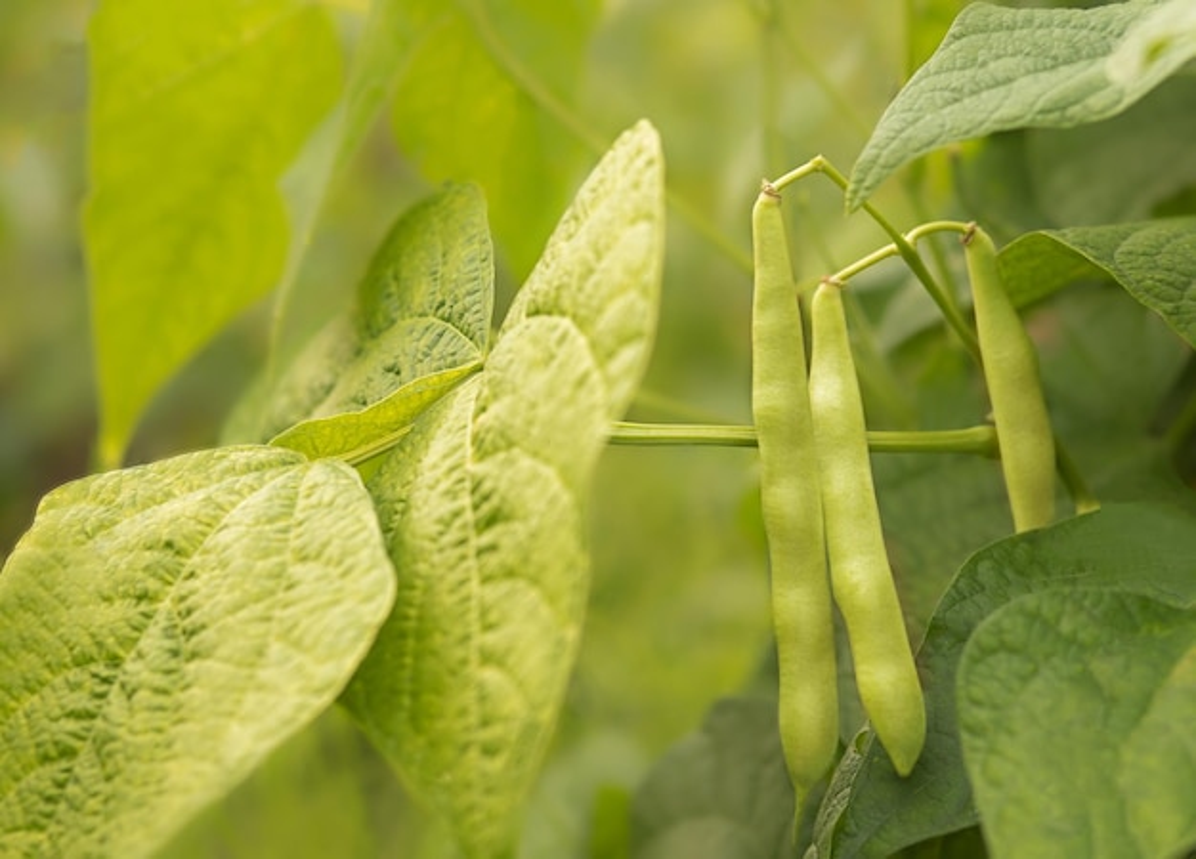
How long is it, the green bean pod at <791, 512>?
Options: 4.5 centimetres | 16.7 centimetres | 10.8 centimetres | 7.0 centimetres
10.8 centimetres
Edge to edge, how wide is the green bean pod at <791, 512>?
1.0 centimetres
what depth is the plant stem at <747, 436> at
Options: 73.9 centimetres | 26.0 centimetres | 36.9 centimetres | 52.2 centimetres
36.9 centimetres
